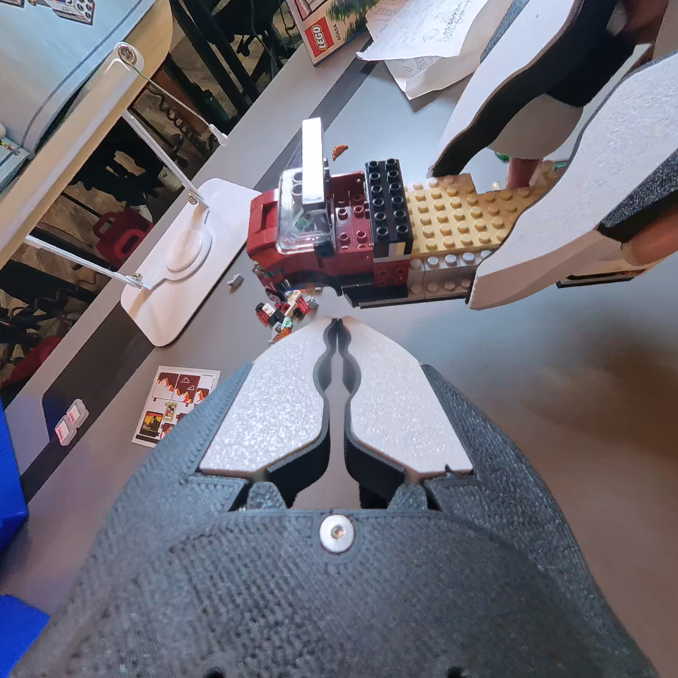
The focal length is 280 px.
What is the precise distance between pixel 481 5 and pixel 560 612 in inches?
14.93

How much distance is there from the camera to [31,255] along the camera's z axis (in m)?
2.83

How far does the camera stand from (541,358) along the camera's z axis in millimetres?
179

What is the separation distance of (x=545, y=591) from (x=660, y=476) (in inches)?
6.50

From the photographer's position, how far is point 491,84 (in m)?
0.12

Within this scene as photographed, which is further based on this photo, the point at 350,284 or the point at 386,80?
the point at 386,80

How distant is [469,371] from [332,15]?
0.48m

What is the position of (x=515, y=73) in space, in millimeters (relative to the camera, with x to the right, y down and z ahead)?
(67, -101, 108)

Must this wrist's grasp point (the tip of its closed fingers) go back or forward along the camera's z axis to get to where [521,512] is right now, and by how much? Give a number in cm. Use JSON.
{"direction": "back", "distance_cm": 8.7}

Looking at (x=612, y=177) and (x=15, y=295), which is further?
(x=15, y=295)

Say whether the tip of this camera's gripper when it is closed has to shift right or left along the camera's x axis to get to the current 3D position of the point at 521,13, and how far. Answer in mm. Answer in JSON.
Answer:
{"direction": "right", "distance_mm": 69}

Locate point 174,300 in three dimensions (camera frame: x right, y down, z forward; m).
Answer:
(-0.203, -0.048, 0.352)

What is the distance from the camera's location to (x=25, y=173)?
0.680 feet

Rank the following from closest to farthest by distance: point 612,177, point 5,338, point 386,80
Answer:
point 612,177, point 386,80, point 5,338

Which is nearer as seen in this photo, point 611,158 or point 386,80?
point 611,158

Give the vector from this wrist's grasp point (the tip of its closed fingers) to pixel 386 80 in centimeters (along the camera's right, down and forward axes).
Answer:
(5.6, -29.5, 19.1)

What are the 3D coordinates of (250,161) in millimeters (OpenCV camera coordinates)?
(-124, -248, 397)

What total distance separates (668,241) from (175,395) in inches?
14.10

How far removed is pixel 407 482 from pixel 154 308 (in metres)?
0.40

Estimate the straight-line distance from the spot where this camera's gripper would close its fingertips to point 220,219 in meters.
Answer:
0.31

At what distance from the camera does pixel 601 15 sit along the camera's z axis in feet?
0.30

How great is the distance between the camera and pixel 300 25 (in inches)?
14.68

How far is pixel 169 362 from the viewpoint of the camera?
323 mm

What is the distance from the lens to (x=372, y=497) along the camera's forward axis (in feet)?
0.63

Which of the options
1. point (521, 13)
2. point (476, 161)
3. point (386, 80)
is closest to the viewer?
point (521, 13)

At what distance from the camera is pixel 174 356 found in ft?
1.06

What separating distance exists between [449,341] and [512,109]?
0.13 metres
